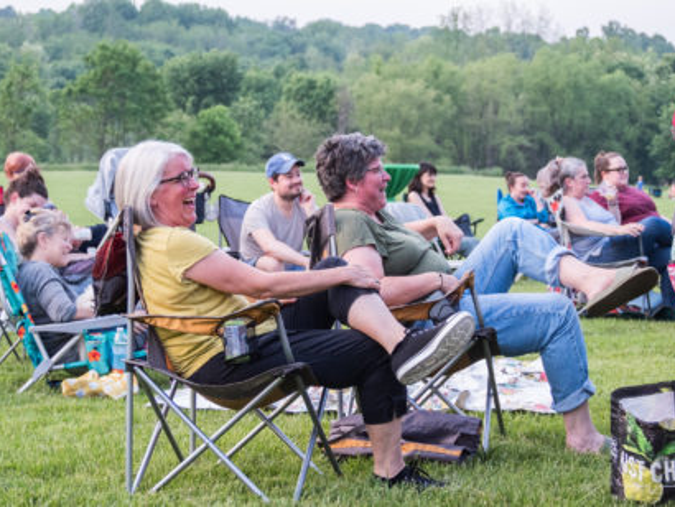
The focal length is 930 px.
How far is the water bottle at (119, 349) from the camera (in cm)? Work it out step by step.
Opposite edges: (120, 327), (119, 371)
True size ≈ 24.4 cm
Size in the image = √((120 - 119)² + (371 - 327)²) = 44 px
Depth = focal length × true size / size in the image = 930 × 24.4 / 44 = 515.7 cm
